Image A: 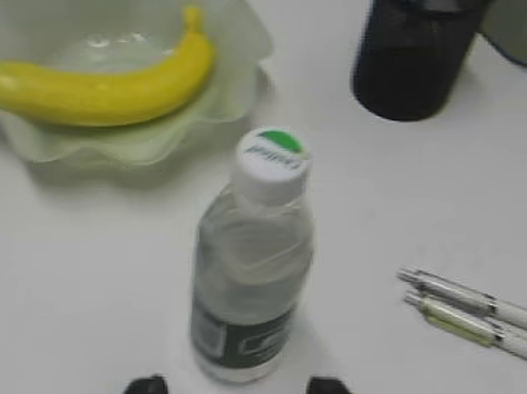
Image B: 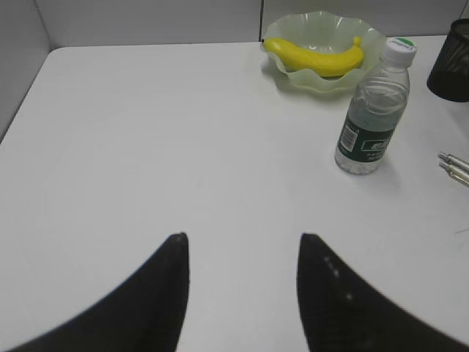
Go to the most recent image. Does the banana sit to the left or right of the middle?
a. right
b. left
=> a.
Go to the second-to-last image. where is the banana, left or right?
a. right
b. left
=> b.
